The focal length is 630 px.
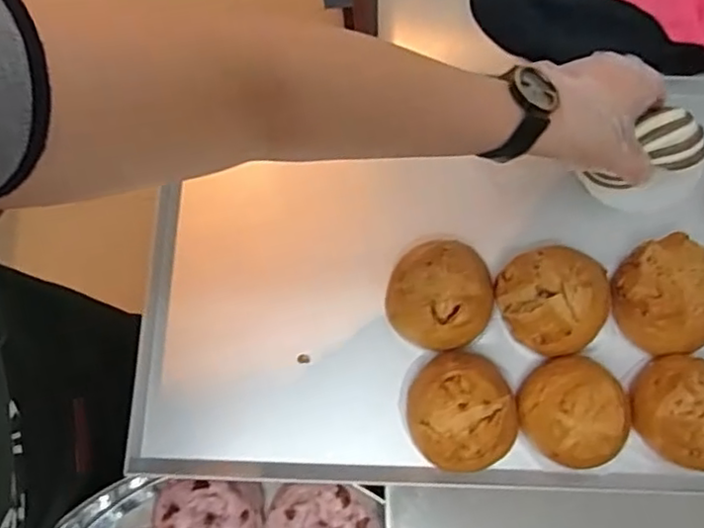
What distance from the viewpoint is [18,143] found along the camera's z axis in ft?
0.774

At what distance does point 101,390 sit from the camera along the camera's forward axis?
1.937 feet

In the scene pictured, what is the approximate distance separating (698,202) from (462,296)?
240 millimetres

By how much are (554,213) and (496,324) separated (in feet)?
0.388

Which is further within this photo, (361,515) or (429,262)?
(361,515)

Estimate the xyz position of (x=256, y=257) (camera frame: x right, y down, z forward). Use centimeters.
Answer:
(-8.7, -0.5, 59.2)

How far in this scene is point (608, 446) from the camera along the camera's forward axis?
45.6 cm

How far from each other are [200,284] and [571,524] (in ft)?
1.941

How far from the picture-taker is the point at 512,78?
415 mm

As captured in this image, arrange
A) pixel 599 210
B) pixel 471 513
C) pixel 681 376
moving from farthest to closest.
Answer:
pixel 471 513
pixel 599 210
pixel 681 376

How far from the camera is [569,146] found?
446mm

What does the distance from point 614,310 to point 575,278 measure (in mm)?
56

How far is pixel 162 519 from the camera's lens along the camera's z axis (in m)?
0.613

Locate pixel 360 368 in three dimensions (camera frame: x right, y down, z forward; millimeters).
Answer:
(9, 102, 608)

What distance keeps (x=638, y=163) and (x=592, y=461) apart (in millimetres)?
225

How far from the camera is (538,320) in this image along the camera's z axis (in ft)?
1.567

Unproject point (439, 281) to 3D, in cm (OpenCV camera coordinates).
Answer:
(6.9, 1.4, 48.9)

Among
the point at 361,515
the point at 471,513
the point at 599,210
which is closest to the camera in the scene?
the point at 599,210

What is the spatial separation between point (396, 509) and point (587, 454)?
1.736ft

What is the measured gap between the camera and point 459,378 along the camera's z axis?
0.474m

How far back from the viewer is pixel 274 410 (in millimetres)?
595

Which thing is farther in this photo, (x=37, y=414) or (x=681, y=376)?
(x=37, y=414)

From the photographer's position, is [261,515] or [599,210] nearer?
[599,210]
